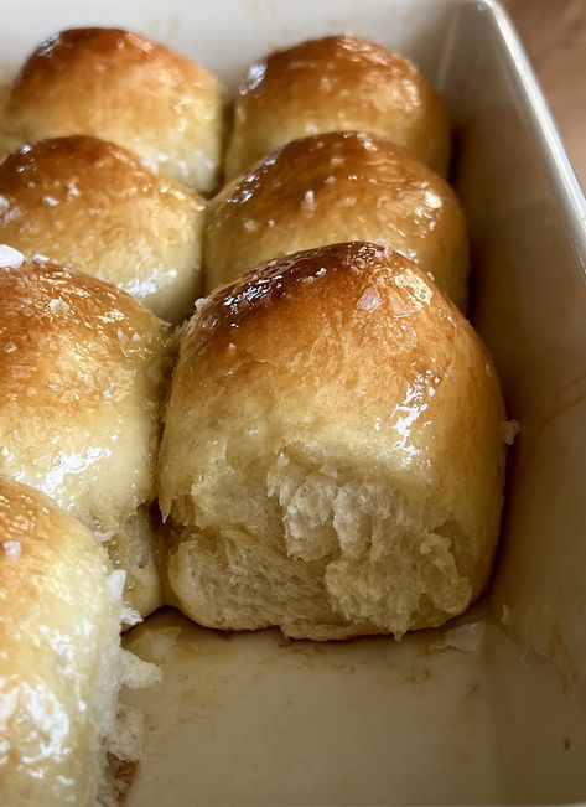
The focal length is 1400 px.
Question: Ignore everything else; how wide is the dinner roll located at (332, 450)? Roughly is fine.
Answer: approximately 6 cm

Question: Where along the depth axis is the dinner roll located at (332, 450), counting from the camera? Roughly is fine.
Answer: approximately 23 cm

